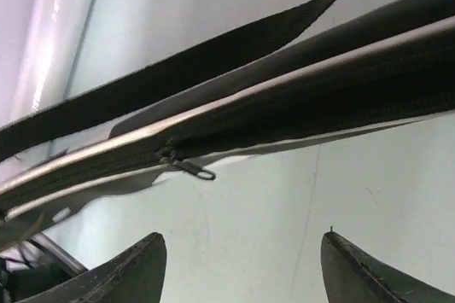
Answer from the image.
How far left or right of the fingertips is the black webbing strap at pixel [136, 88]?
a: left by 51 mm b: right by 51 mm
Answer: a
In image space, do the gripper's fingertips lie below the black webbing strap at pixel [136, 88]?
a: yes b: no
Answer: a
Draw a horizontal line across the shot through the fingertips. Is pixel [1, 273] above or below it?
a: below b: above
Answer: a
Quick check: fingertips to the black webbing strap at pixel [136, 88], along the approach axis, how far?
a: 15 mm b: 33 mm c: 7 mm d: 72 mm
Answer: d
